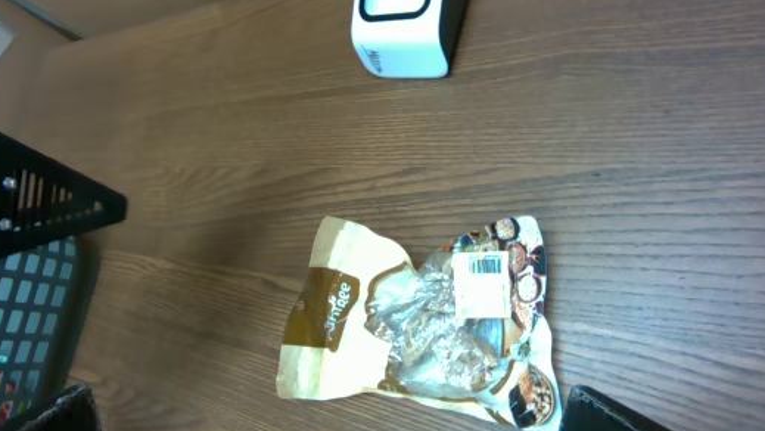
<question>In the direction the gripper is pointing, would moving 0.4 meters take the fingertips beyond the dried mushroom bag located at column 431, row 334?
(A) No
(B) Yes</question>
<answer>B</answer>
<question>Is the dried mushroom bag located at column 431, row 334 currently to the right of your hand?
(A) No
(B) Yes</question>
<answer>B</answer>
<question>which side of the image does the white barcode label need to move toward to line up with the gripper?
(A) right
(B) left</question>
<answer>B</answer>
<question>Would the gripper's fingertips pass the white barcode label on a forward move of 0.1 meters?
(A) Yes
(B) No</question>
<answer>B</answer>
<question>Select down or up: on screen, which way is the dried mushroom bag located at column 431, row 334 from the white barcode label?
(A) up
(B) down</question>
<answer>B</answer>
